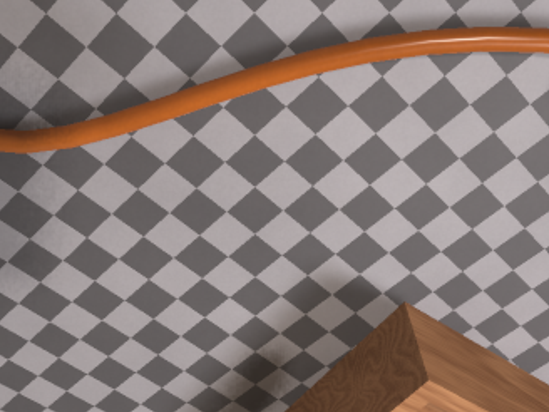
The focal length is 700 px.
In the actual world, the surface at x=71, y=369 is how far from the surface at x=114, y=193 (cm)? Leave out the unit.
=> 6.6
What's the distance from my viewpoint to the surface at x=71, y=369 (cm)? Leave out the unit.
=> 20.9
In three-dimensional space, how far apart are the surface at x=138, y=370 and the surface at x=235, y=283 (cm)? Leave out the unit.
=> 4.5
